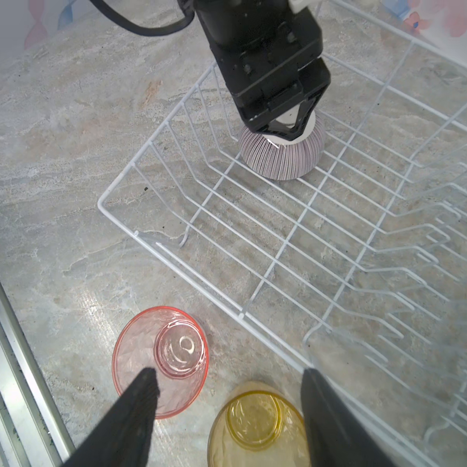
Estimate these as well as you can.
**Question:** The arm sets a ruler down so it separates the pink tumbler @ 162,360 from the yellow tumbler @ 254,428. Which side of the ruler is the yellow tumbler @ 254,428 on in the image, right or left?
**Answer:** right

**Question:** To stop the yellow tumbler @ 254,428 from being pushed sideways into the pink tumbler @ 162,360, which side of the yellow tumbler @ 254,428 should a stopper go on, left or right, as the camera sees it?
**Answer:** left

